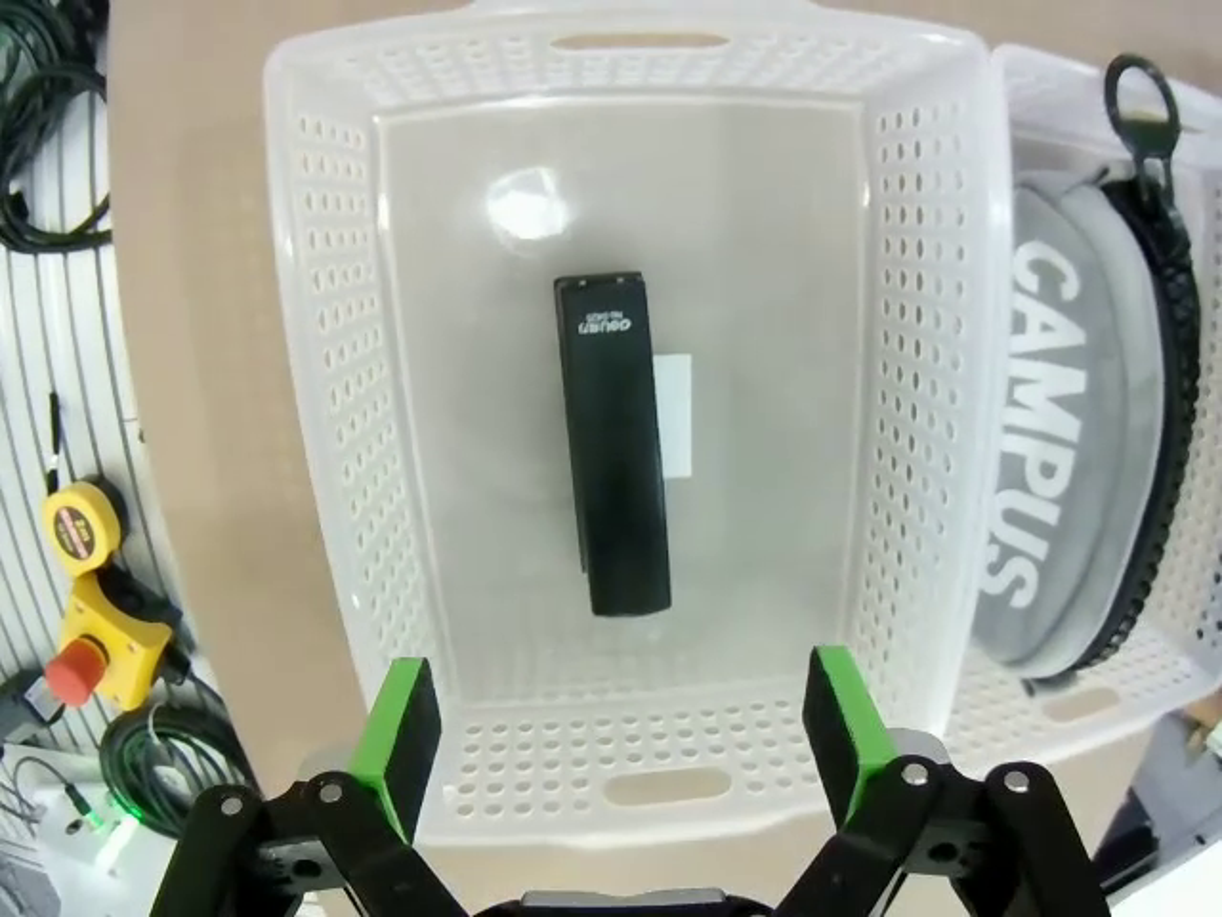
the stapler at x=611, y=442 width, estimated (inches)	1.2
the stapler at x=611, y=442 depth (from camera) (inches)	8.8
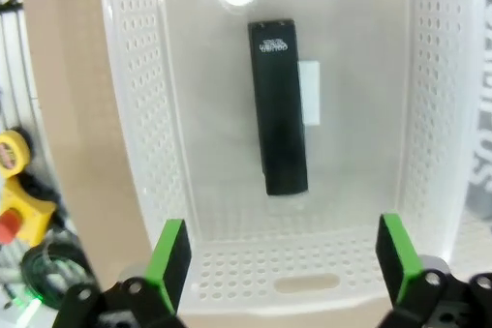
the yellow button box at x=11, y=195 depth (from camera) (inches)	14.6
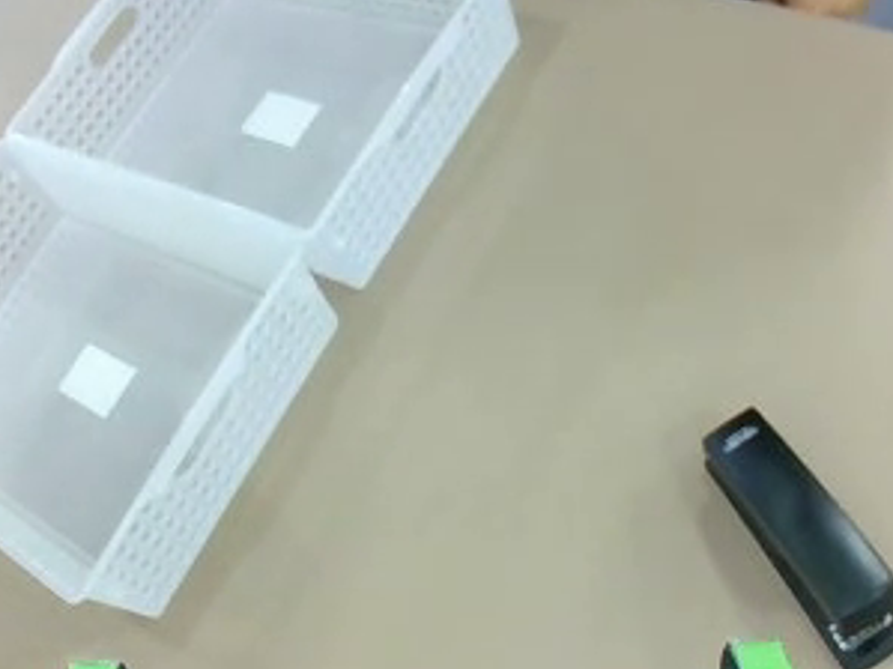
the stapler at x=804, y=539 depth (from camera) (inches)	15.9
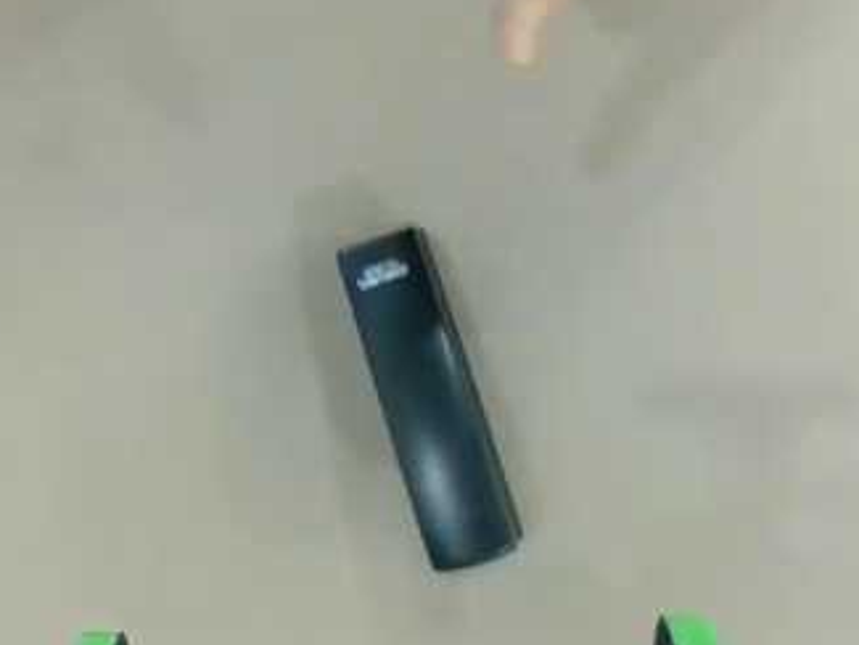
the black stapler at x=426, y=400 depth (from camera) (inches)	11.8
